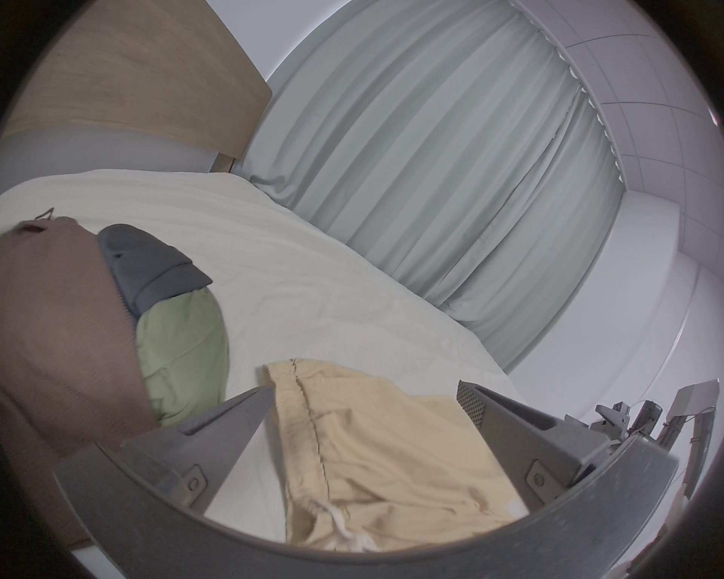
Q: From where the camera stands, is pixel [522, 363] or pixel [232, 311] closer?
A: Pixel [232, 311], it seems.
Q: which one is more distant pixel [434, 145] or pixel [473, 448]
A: Pixel [434, 145] is the farther one.
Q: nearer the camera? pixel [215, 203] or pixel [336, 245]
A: Pixel [215, 203], I think.
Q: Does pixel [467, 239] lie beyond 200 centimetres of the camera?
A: No
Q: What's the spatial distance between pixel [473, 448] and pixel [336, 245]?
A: Around 87.0 centimetres, point to point.
